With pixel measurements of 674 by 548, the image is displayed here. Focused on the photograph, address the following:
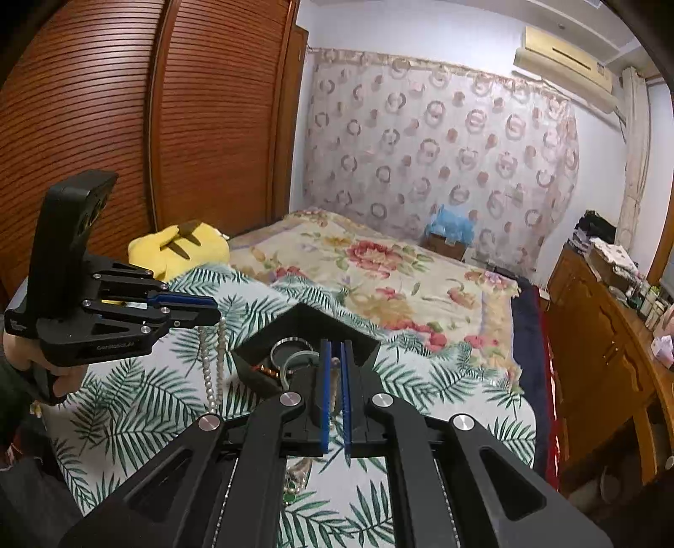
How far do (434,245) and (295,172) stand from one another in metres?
1.427

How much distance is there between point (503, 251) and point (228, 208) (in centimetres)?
194.5

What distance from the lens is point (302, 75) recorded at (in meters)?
1.735

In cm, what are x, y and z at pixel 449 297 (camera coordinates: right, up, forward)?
(48.1, -5.6, 103.0)

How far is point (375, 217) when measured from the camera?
216.9 cm

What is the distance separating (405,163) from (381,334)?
160.3cm

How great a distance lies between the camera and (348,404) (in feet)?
0.267

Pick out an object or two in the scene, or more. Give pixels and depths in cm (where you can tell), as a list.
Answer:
- green bangle [295,358]
- gold pendant [295,476]: 20.8 cm

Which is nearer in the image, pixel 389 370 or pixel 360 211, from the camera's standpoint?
pixel 389 370

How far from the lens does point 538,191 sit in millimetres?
1405

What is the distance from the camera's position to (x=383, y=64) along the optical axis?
1.495 meters

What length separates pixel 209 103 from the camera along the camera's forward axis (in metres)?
0.772

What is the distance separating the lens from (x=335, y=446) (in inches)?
9.56

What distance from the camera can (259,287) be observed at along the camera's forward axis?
18.15 inches

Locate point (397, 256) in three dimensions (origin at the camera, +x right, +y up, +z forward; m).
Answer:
(0.309, 0.143, 1.276)

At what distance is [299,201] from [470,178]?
1.577 metres

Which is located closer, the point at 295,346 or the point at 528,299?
the point at 295,346

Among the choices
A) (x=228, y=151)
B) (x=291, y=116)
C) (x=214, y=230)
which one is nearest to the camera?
(x=214, y=230)
